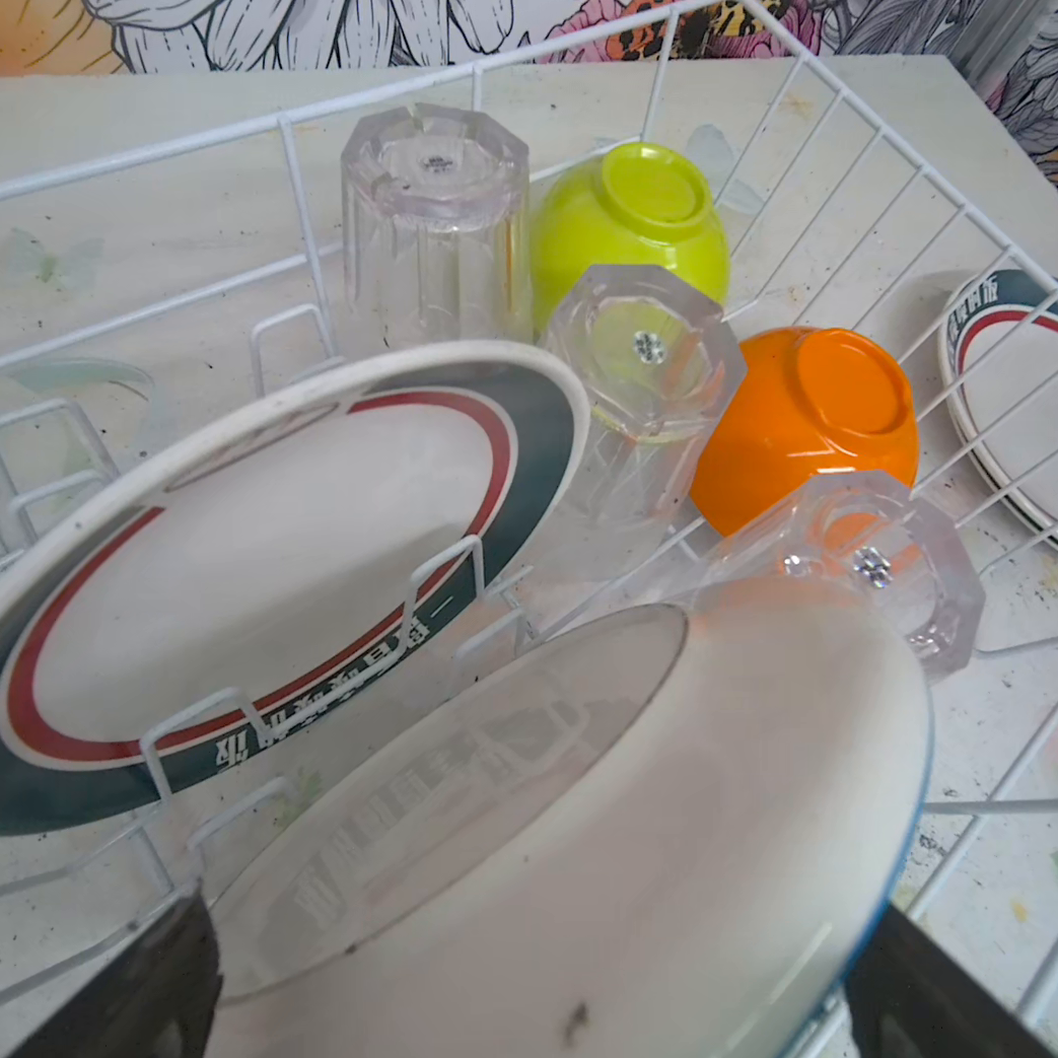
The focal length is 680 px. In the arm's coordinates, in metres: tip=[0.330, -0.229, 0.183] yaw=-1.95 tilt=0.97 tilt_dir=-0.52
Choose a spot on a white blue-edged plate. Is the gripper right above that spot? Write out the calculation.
White blue-edged plate: at (229, 569)
Spot straight below the gripper: (527, 945)
Offset right in the picture ≈ -0.058 m
Offset up in the picture ≈ 0.070 m
Picture right, in the arm's axes = (cos(yaw), sin(yaw)) = (cos(-1.95), sin(-1.95)) = (-0.370, -0.929)
Picture up, in the arm's axes = (-sin(yaw), cos(yaw)) = (0.929, -0.370)
Move = offset right × picture right + offset up × picture up = -0.058 × (-0.370, -0.929) + 0.070 × (0.929, -0.370) = (0.086, 0.028) m
New position = tip + move = (0.330, -0.229) + (0.086, 0.028) = (0.416, -0.201) m
Length of the move = √(0.086² + 0.028²) = 0.090 m
Lined up (within 0.02 m)? 0.090 ≥ 0.02, so no
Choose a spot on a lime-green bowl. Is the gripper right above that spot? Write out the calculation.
Lime-green bowl: at (629, 210)
Spot straight below the gripper: (527, 945)
Offset right in the picture ≈ 0.063 m
Offset up in the picture ≈ 0.263 m
Picture right, in the arm's axes = (cos(yaw), sin(yaw)) = (cos(-1.95), sin(-1.95)) = (-0.370, -0.929)
Picture up, in the arm's axes = (-sin(yaw), cos(yaw)) = (0.929, -0.370)
Move = offset right × picture right + offset up × picture up = 0.063 × (-0.370, -0.929) + 0.263 × (0.929, -0.370) = (0.221, -0.156) m
New position = tip + move = (0.330, -0.229) + (0.221, -0.156) = (0.551, -0.385) m
Length of the move = √(0.221² + (-0.156)²) = 0.271 m
Lined up (within 0.02 m)? 0.271 ≥ 0.02, so no
